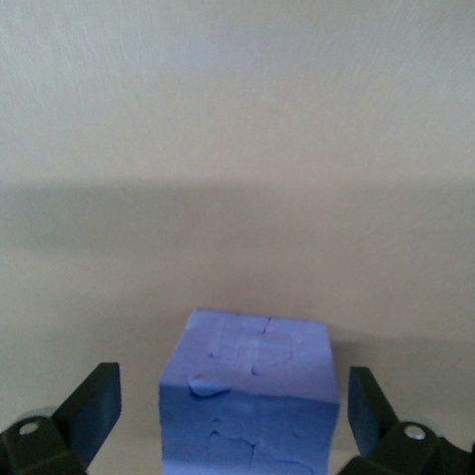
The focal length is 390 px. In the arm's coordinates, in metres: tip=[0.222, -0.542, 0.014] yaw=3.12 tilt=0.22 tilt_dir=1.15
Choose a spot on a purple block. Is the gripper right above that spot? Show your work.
Purple block: pixel (249, 394)
Going straight down, the gripper lands at: (235, 385)
Offset right in the image: about 0.010 m
Offset up in the image: about 0.021 m (as if seen from straight overhead; perspective puts the point's pixel below the landing spot)
Image right, in the arm's axes = (cos(yaw), sin(yaw)) = (cos(3.12), sin(3.12)) = (-1.000, 0.022)
Image up, in the arm's axes = (-sin(yaw), cos(yaw)) = (-0.022, -1.000)
Move = offset right * image right + offset up * image up = 0.010 * (-1.000, 0.022) + 0.021 * (-0.022, -1.000) = (-0.010, -0.021) m
Target = tip + move = (0.222, -0.542) + (-0.010, -0.021) = (0.212, -0.563) m
Length of the move = sqrt((-0.010)^2 + (-0.021)^2) = 0.023 m
Lined up (within 0.02 m)? 0.023 >= 0.02, so no
